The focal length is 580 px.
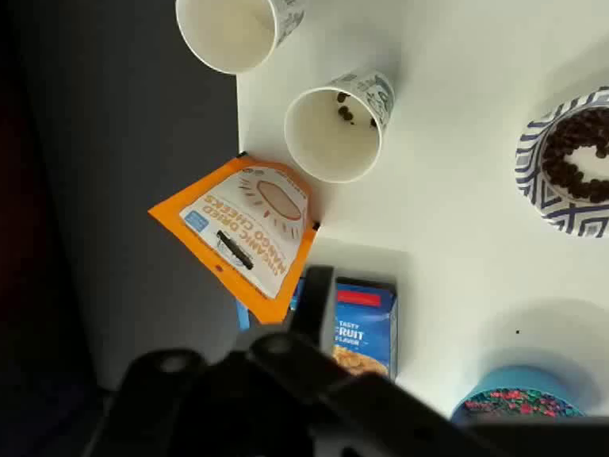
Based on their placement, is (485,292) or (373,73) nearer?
(373,73)

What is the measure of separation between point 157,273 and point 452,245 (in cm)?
70.1

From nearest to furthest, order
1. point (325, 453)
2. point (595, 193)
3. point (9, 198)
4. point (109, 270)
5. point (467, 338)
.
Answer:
1. point (325, 453)
2. point (595, 193)
3. point (467, 338)
4. point (9, 198)
5. point (109, 270)

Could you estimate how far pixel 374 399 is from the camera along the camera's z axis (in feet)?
0.297

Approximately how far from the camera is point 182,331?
1.244m

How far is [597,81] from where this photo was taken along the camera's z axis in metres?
0.504

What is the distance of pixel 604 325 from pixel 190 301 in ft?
2.616

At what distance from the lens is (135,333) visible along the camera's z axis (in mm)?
1297

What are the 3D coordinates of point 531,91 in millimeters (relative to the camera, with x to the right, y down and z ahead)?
(215, -130, 530)

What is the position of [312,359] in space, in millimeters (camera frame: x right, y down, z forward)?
(2, 25, 111)

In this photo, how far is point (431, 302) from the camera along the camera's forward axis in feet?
2.266

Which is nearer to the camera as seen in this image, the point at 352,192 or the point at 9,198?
the point at 352,192

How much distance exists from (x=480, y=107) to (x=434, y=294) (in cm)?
23.7

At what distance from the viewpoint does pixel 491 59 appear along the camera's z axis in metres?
0.530

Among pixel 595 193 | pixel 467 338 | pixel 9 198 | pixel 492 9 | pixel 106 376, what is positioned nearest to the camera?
pixel 492 9

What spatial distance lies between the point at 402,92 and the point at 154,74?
0.510 m

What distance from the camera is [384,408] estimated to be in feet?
0.290

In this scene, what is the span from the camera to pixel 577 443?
0.282 feet

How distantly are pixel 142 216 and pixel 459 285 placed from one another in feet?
2.151

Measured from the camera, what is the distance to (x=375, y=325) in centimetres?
68.3

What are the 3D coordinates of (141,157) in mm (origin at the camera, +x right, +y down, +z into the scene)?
(-275, -122, 1042)

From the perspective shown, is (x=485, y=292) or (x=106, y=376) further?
(x=106, y=376)

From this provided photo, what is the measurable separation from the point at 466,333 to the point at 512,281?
97 mm
